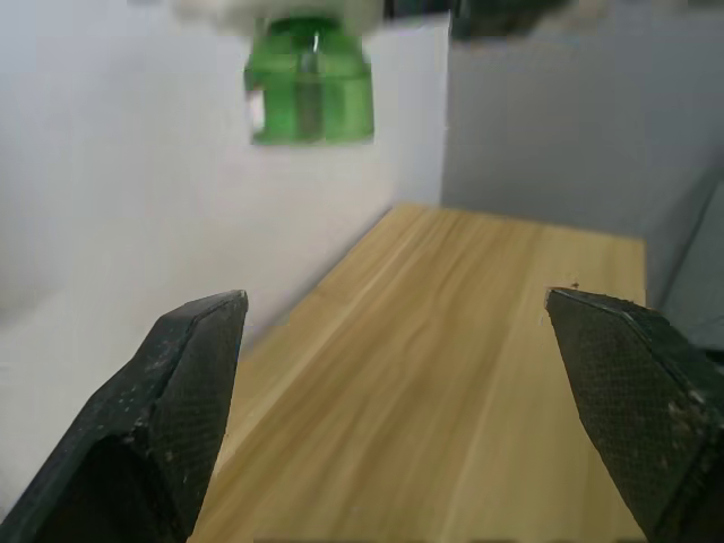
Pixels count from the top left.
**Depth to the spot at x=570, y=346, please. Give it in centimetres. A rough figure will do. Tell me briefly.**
Measured from the camera, the spot at x=570, y=346 is 9 cm away.

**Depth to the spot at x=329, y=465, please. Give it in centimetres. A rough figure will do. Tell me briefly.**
Measured from the camera, the spot at x=329, y=465 is 26 cm away.

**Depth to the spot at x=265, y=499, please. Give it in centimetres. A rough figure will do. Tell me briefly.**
Measured from the camera, the spot at x=265, y=499 is 24 cm away.

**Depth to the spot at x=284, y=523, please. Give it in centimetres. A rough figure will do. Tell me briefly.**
Measured from the camera, the spot at x=284, y=523 is 23 cm away.

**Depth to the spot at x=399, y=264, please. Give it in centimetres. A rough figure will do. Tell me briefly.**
Measured from the camera, the spot at x=399, y=264 is 44 cm away.

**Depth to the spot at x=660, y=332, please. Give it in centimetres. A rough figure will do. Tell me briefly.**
Measured from the camera, the spot at x=660, y=332 is 7 cm away.

